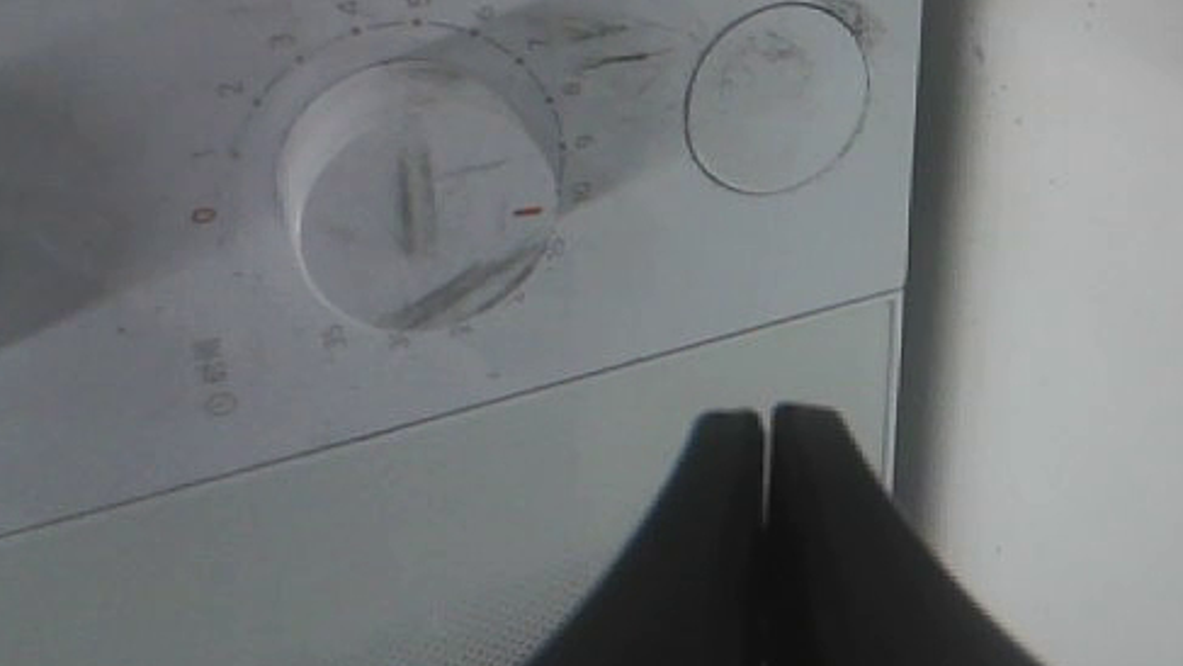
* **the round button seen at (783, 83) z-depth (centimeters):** 21
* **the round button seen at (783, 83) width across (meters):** 0.03
